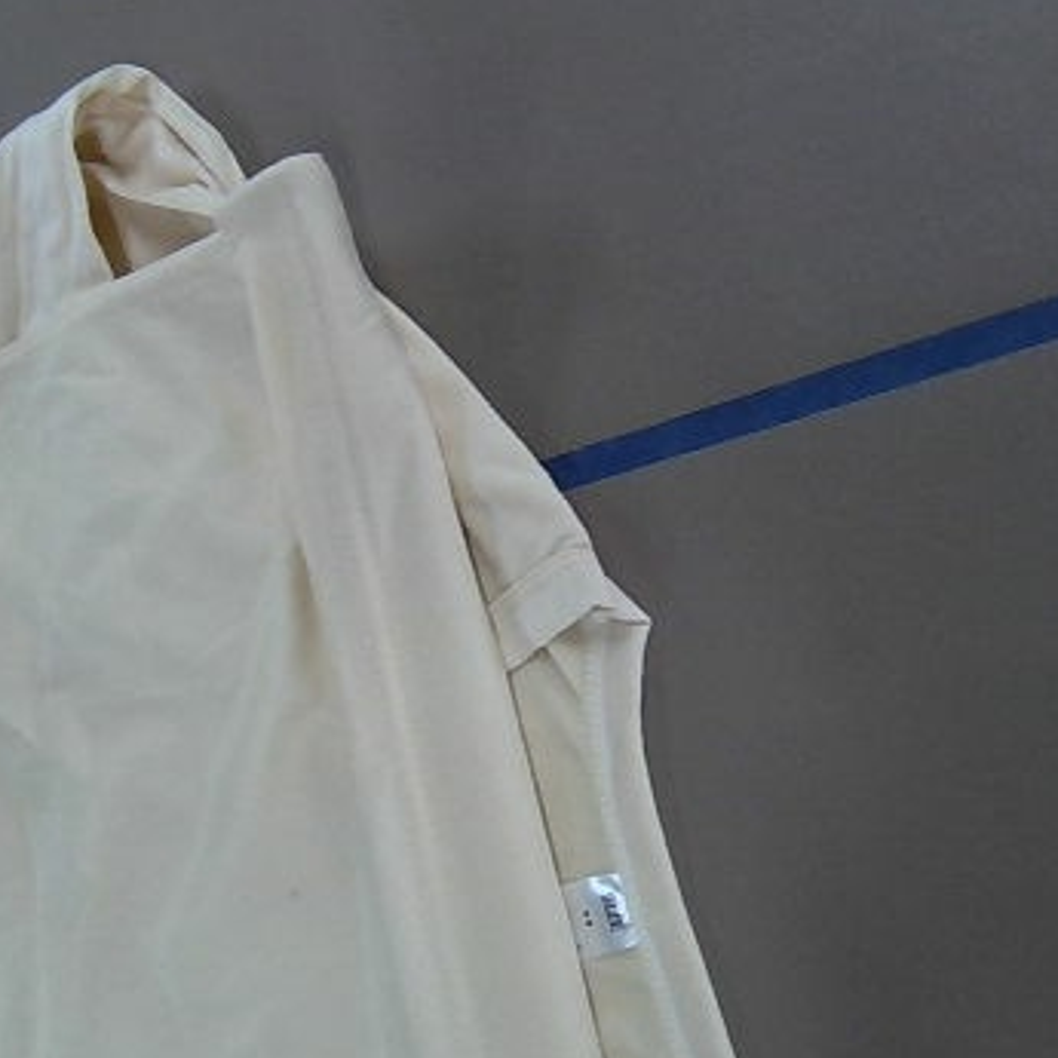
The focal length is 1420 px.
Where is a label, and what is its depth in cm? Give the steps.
Position in the image: (596, 900)
Opposite edges: (593, 878), (612, 953)
Span in the image = sqrt((612 - 593)^2 + (953 - 878)^2) = 77 px
Real span: about 2.0 cm
Distance from the camera = focal length * real span / span in the image = 1420 * 2.0 / 77 = 36.9 cm
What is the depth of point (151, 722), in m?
0.425
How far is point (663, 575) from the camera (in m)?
0.372
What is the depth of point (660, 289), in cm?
37.2
